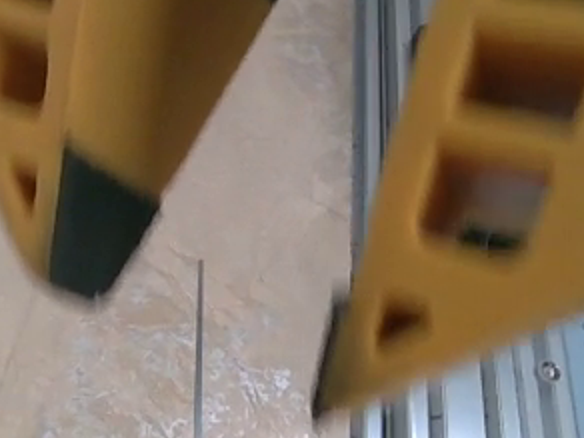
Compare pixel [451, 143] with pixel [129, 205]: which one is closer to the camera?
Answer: pixel [451, 143]
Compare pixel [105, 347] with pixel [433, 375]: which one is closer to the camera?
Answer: pixel [433, 375]
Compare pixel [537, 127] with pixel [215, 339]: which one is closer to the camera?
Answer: pixel [537, 127]
